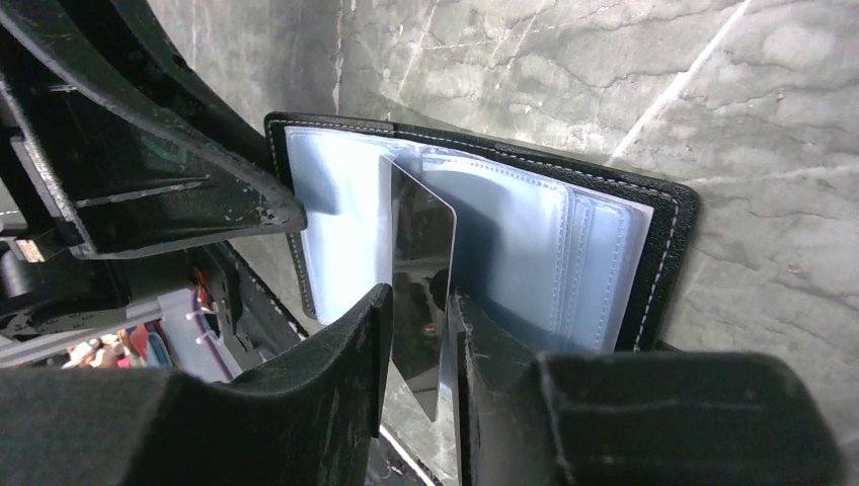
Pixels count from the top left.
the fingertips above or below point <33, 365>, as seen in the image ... above
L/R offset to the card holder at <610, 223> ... 0.05m to the right
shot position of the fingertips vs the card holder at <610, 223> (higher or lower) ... lower
